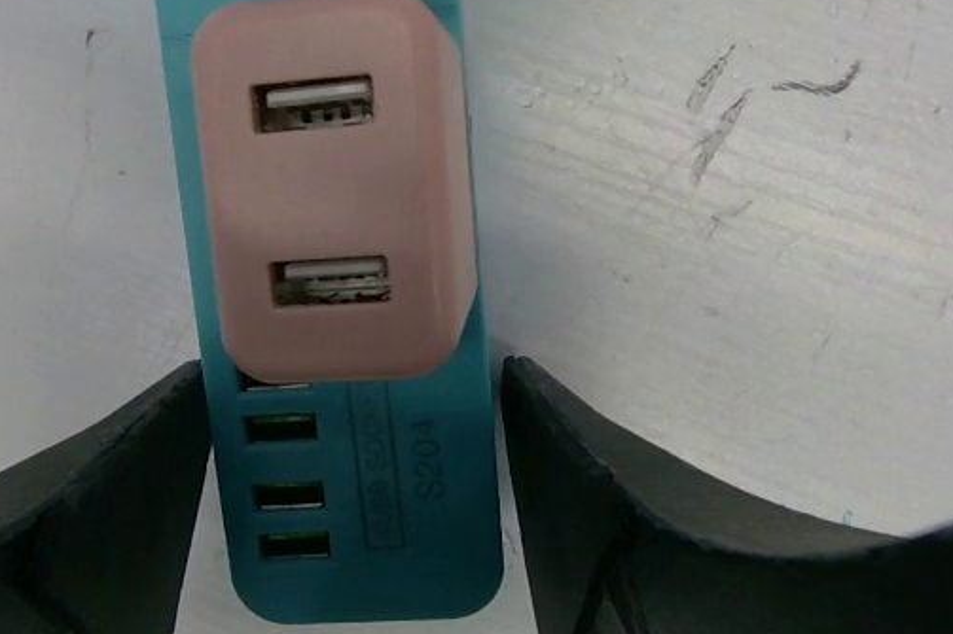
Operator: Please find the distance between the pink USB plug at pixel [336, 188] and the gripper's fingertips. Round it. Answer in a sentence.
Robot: The straight-line distance between the gripper tips and the pink USB plug at pixel [336, 188] is 3 in.
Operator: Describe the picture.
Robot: A gripper's dark fingers are on either side of a teal strip with USB ports, with a pink two-port USB piece on top of it, over a scuffed white surface.
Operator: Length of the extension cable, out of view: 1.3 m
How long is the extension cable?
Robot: 1.3 m
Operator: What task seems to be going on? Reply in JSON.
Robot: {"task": "gripping or handling a teal USB socket strip with a pink USB adapter on it"}
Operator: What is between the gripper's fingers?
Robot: a teal USB socket strip
